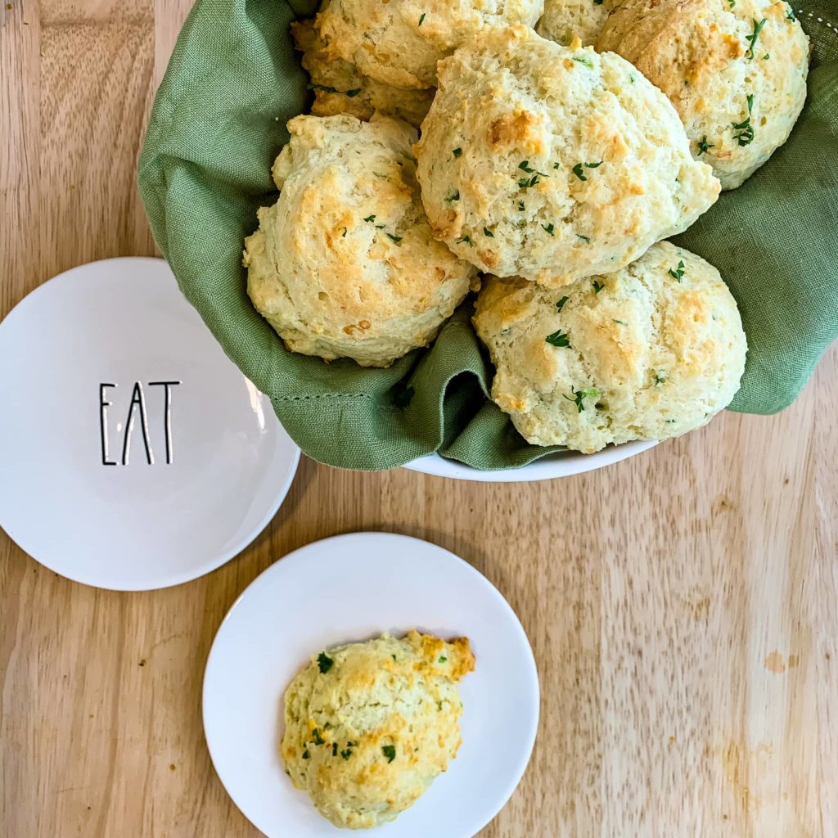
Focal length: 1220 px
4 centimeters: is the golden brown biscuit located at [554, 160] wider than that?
Yep

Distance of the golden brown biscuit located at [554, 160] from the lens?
336 millimeters

